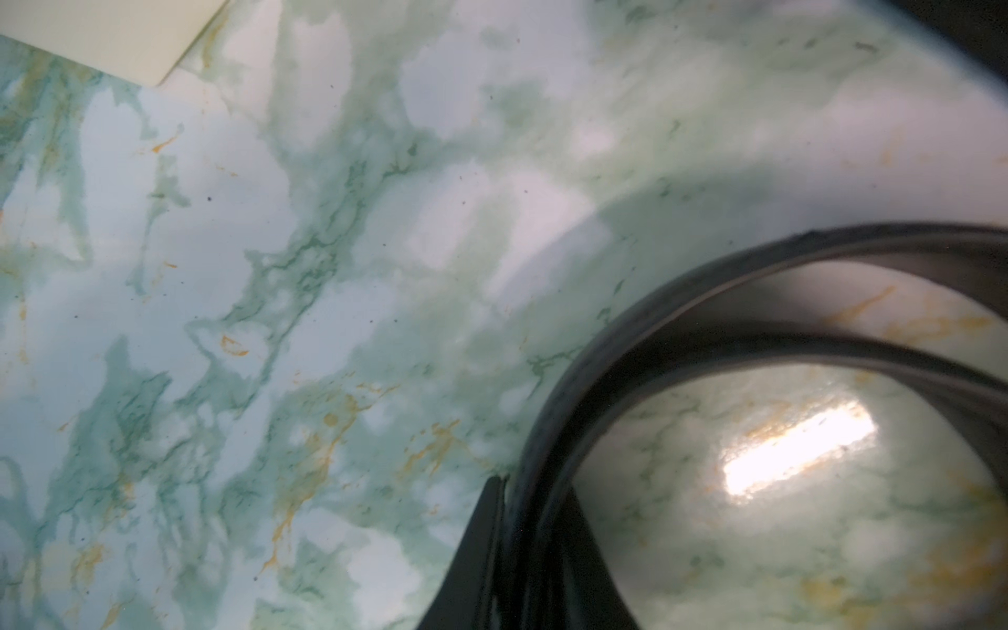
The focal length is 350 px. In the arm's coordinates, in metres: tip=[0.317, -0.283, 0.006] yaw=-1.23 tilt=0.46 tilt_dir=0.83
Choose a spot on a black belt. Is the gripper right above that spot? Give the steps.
Black belt: at (526, 569)
Where the gripper would land: (517, 498)
Error right in the picture ~ 0.006 m
Error up in the picture ~ -0.002 m
Picture right, in the arm's axes = (cos(yaw), sin(yaw)) = (cos(-1.23), sin(-1.23)) = (0.334, -0.942)
Picture up, in the arm's axes = (-sin(yaw), cos(yaw)) = (0.942, 0.334)
Move = error right * picture right + error up * picture up = 0.006 * (0.334, -0.942) + (-0.002) * (0.942, 0.334) = (0.000, -0.006) m
Goal = tip + move = (0.317, -0.283) + (0.000, -0.006) = (0.317, -0.289) m
Length of the move = sqrt(0.000**2 + (-0.006)**2) = 0.006 m
Lined up (within 0.02 m)? 0.006 < 0.02, so yes
